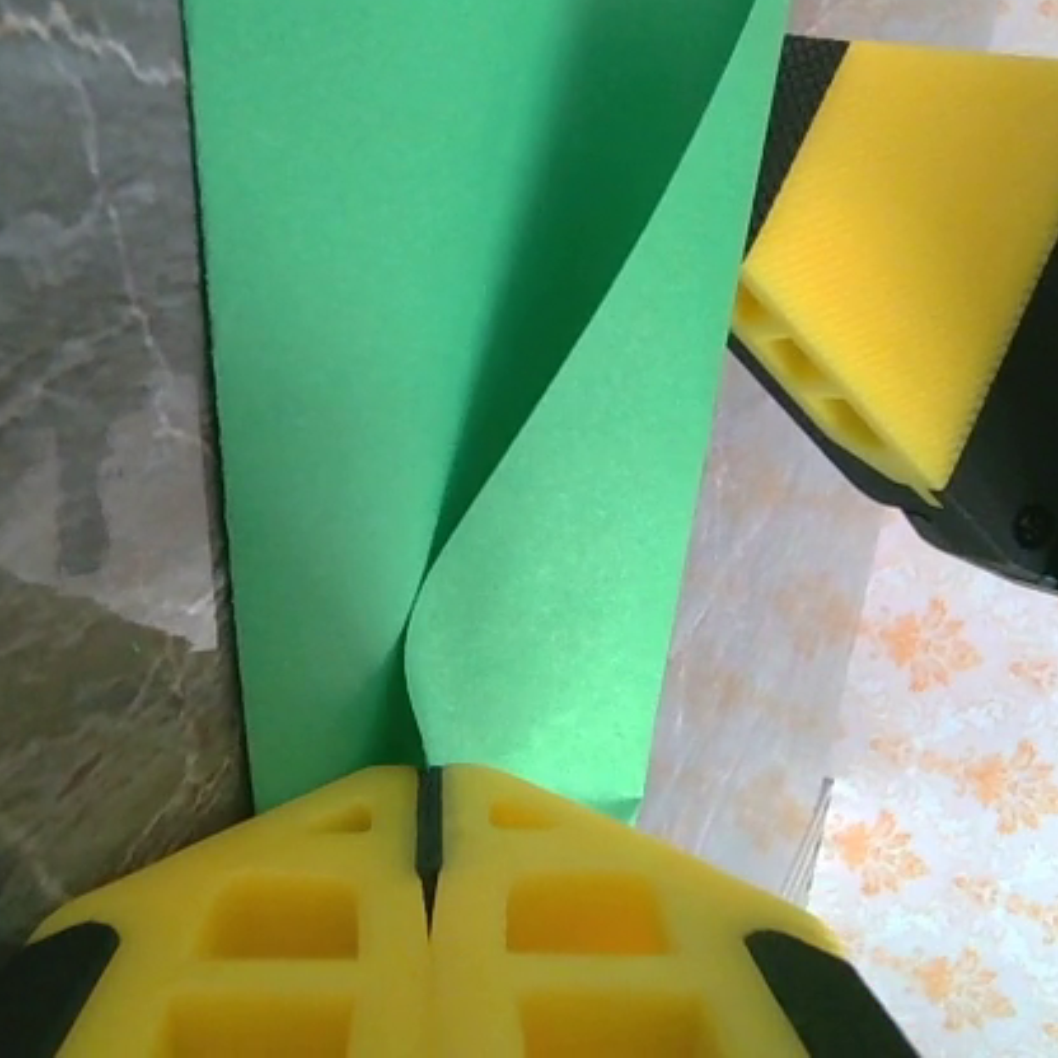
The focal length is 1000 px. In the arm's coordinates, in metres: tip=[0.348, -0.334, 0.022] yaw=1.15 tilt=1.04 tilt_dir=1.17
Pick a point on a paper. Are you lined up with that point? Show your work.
Paper: pixel (377, 296)
Where the gripper would land if it went straight down: (354, 788)
Error right in the picture ≈ 0.001 m
Error up in the picture ≈ 0.050 m
Picture right, in the arm's axes = (cos(yaw), sin(yaw)) = (cos(1.15), sin(1.15)) = (0.408, 0.913)
Picture up, in the arm's axes = (-sin(yaw), cos(yaw)) = (-0.913, 0.408)
Move = error right × picture right + error up × picture up = 0.001 × (0.408, 0.913) + 0.050 × (-0.913, 0.408) = (-0.045, 0.021) m
Target = tip + move = (0.348, -0.334) + (-0.045, 0.021) = (0.303, -0.313) m
Distance to move = √((-0.045)² + 0.021²) = 0.050 m
Lined up (within 0.02 m)? 0.050 ≥ 0.02, so no
